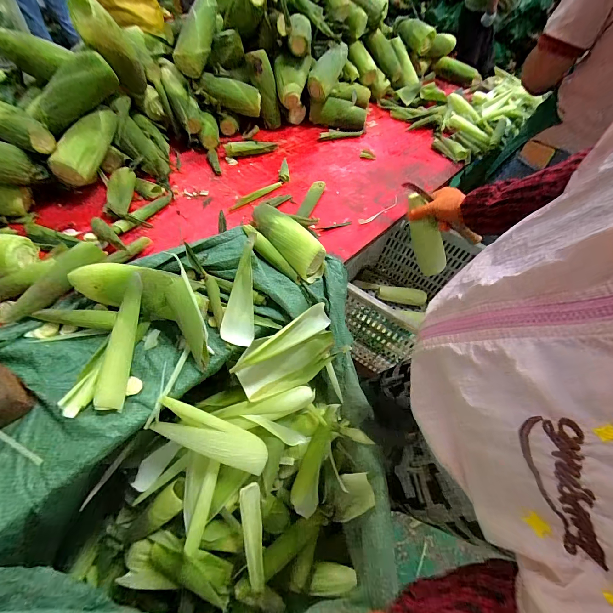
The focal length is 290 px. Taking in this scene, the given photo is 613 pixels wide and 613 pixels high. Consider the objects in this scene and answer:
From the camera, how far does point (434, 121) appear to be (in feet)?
3.14

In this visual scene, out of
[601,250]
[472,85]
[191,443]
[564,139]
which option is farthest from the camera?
[472,85]

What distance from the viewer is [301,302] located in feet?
1.71

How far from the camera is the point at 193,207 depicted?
66.2cm

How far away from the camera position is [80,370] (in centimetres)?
41.1

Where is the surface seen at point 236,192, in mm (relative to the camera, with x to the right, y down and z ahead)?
(-171, -277, 715)

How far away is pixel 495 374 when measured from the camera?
0.21 meters

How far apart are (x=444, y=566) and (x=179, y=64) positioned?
65.72 inches

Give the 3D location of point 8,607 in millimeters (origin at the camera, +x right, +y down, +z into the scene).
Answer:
(-329, 333, 321)

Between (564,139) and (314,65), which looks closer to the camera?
(564,139)

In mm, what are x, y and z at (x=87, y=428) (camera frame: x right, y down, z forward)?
(-278, 155, 370)

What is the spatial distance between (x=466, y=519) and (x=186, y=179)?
34.07 inches

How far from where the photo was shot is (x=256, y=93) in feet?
2.76

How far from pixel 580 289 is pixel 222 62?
979mm

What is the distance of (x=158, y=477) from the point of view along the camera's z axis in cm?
47.2

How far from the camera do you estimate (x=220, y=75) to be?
82.0 centimetres

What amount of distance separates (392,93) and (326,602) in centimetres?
141.3

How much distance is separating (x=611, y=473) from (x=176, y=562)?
578 millimetres

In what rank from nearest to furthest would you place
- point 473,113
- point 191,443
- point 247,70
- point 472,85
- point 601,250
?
point 601,250 → point 191,443 → point 247,70 → point 473,113 → point 472,85

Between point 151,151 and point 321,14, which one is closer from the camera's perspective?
point 151,151

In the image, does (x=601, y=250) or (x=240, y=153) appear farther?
(x=240, y=153)

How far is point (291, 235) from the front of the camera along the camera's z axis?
53.1 cm

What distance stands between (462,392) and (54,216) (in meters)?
0.78
